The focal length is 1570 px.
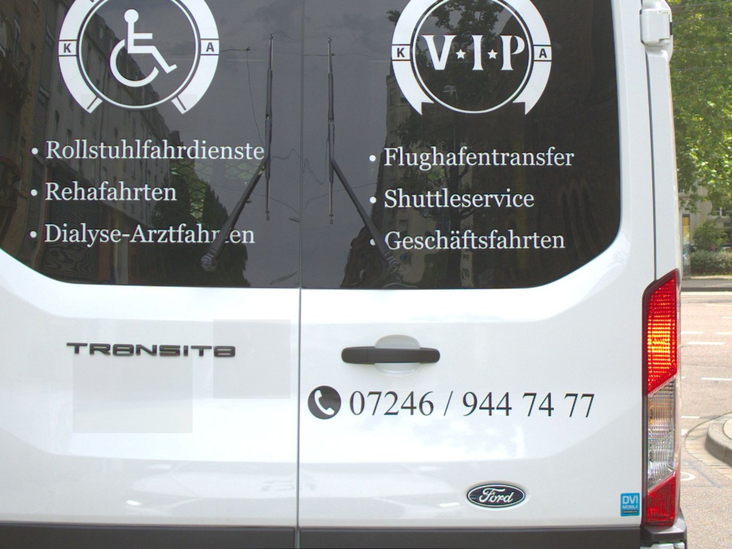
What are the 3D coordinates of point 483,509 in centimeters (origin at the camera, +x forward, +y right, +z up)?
(374, 28, -56)

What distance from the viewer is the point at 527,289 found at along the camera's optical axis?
3.84 meters

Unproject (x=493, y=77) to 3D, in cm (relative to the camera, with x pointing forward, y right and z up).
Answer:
(383, 31, 48)

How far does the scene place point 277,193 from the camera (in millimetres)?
3798

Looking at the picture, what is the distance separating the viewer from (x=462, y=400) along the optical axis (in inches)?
148

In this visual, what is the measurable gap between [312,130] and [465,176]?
1.27 ft

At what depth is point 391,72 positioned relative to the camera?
3.83m

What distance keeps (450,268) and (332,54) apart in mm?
588

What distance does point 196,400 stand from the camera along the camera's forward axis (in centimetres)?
378

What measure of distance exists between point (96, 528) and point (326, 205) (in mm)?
936

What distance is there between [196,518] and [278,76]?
1.07 m

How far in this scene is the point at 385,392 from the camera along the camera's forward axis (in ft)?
12.3

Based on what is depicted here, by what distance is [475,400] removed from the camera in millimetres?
3760

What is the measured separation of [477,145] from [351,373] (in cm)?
63

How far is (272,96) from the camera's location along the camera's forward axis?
3.72 metres

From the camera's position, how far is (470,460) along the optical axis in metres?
3.78

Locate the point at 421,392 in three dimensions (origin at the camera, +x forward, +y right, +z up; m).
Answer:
(3.79, 0.13, -0.28)

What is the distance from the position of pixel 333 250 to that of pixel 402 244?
0.18 meters
